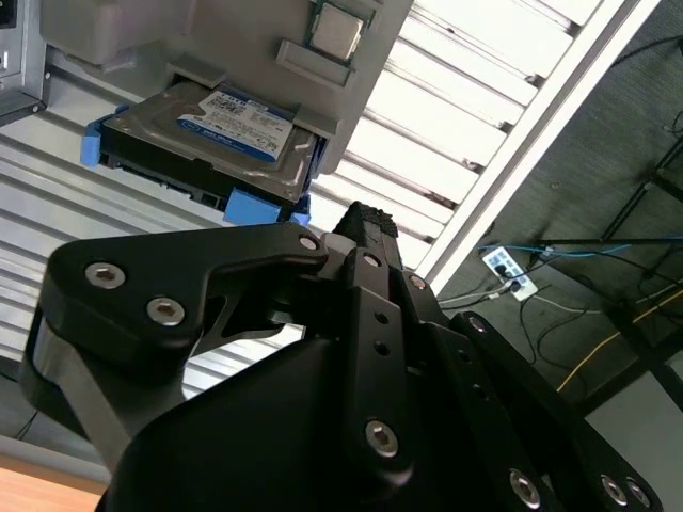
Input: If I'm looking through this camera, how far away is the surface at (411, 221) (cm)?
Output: 39.7 centimetres
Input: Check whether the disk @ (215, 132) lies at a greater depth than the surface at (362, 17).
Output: no
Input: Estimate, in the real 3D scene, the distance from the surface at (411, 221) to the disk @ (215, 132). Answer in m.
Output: 0.211 metres
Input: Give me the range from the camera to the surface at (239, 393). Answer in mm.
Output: 68 millimetres
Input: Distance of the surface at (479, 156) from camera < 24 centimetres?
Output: no
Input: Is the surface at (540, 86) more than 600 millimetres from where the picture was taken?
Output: no
